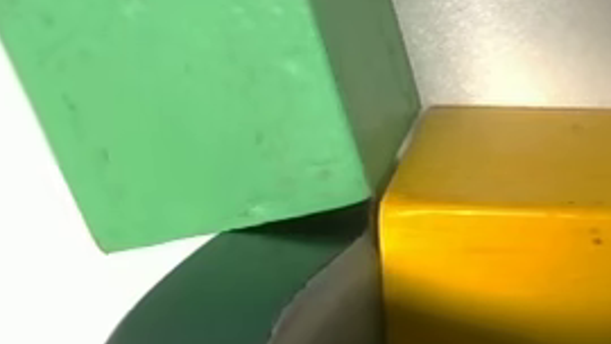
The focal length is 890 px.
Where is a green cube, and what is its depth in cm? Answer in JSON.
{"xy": [200, 35], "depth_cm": 10.3}
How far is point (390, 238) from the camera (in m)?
0.105
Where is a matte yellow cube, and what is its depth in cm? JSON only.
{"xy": [546, 234], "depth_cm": 10.1}
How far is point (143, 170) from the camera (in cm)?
11.2
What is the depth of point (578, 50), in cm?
13.3
